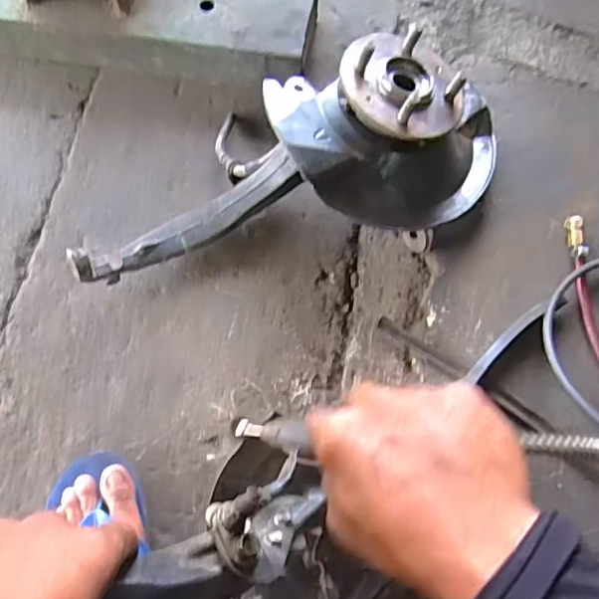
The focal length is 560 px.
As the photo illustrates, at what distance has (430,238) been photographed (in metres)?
0.628

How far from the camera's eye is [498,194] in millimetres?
676

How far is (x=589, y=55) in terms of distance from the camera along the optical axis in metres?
0.741

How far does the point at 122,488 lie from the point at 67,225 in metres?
0.322

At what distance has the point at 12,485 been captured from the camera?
586 mm

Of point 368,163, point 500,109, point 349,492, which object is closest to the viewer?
point 349,492

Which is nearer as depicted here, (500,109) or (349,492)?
(349,492)

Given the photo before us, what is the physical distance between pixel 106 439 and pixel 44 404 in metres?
0.079

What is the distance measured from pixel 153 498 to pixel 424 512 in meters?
0.408

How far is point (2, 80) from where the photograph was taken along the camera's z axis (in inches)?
29.66

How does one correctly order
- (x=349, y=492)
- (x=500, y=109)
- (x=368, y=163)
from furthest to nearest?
(x=500, y=109), (x=368, y=163), (x=349, y=492)

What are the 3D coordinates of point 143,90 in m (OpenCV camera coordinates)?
(-0.202, -0.272, 0.734)

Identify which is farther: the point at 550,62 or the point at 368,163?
the point at 550,62

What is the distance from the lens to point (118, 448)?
60.0cm

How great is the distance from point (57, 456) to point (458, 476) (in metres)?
0.483

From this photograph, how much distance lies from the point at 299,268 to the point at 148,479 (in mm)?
282

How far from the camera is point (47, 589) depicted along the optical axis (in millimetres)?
235

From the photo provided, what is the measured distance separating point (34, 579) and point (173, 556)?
10.3 centimetres

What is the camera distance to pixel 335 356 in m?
0.626

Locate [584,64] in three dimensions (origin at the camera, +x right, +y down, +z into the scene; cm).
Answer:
(37.1, -30.6, 73.5)

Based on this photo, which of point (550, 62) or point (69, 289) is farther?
point (550, 62)

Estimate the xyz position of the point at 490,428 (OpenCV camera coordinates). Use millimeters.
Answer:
(90, 61, 268)

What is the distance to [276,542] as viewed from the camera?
0.364m
